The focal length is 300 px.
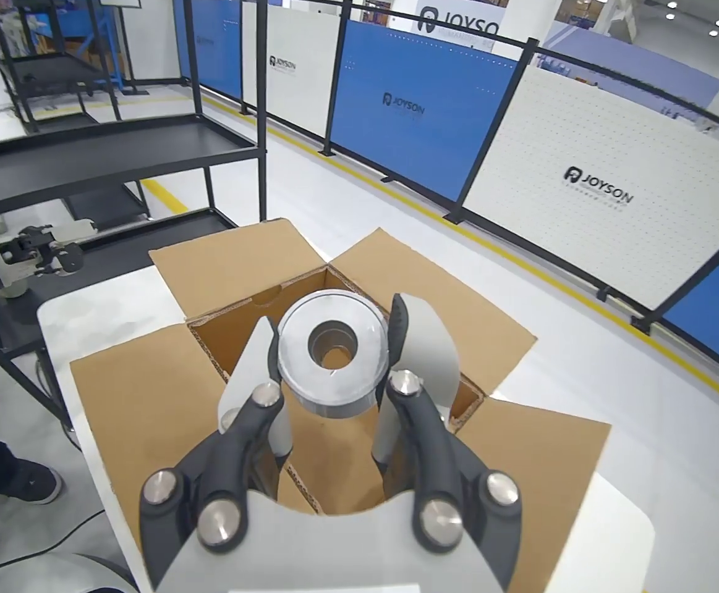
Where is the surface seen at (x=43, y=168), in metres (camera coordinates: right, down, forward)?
(-0.698, -0.285, 0.593)

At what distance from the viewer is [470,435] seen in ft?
1.104

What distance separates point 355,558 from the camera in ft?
0.178

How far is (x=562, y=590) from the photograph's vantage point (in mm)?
370

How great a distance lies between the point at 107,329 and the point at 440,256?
1.805 metres

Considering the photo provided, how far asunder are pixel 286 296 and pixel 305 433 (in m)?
0.209

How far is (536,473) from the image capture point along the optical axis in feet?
0.958

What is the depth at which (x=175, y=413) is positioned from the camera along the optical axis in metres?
0.278

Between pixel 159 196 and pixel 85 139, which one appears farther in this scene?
pixel 159 196

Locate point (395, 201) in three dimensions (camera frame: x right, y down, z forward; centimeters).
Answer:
(26.5, -73.3, 244.5)

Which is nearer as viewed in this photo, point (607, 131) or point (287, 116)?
point (607, 131)

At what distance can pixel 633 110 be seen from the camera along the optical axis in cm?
160.0

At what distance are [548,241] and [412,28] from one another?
70.03 inches

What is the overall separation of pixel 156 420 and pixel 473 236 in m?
2.340

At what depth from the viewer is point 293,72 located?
2.708 m

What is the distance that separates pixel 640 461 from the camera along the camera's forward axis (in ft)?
4.023

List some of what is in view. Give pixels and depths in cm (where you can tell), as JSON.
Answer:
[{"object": "ring", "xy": [364, 331]}, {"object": "box", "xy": [143, 399], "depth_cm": 27.7}]

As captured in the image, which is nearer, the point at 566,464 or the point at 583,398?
the point at 566,464
